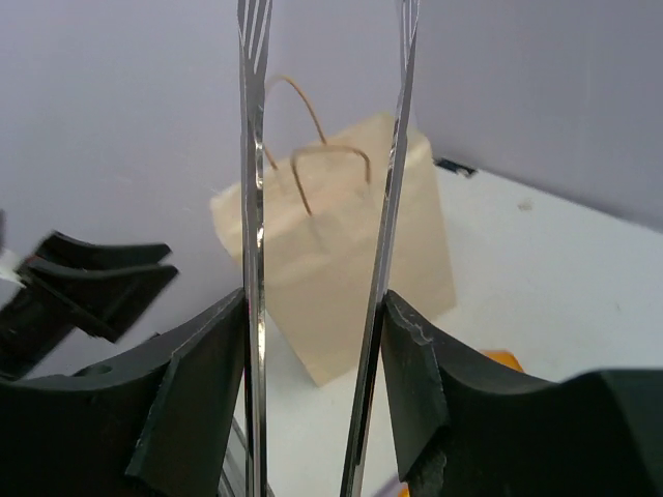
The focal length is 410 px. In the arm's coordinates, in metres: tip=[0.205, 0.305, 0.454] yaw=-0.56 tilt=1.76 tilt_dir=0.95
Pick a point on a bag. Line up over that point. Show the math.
Bag: at (323, 192)
Where the gripper would land: below the image
Gap right in the image: about -0.061 m
Gap up in the image: about 0.383 m
Image right, in the arm's axes = (cos(yaw), sin(yaw)) = (cos(-0.56), sin(-0.56)) = (0.847, -0.531)
Image up, in the arm's axes = (-sin(yaw), cos(yaw)) = (0.531, 0.847)
Move = gap right * image right + gap up * image up = -0.061 * (0.847, -0.531) + 0.383 * (0.531, 0.847) = (0.152, 0.357) m
Goal = tip + move = (0.205, 0.305) + (0.152, 0.357) = (0.357, 0.662) m
Distance to move = sqrt(0.152^2 + 0.357^2) = 0.388 m
Lined up before the move (within 0.02 m)? 0.388 >= 0.02, so no
